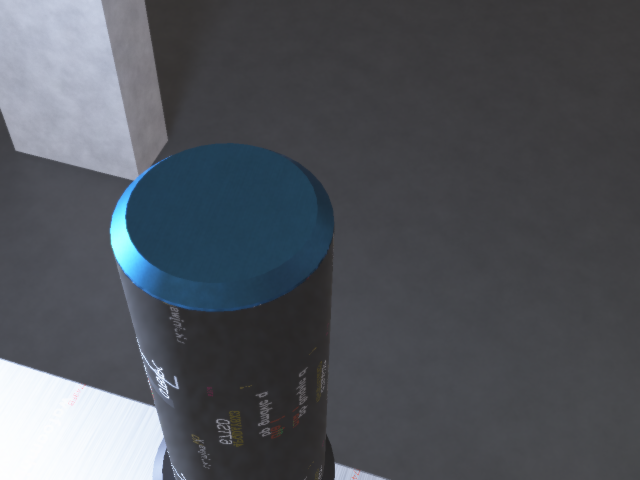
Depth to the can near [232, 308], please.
Close to 0.18 meters.
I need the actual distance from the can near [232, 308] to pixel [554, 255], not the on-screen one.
About 1.59 meters, straight-line.
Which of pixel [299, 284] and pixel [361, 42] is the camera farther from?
Pixel [361, 42], by depth.
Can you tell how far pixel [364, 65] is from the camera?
Close to 2.10 meters.
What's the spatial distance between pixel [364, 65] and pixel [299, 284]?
Roughly 1.97 meters.
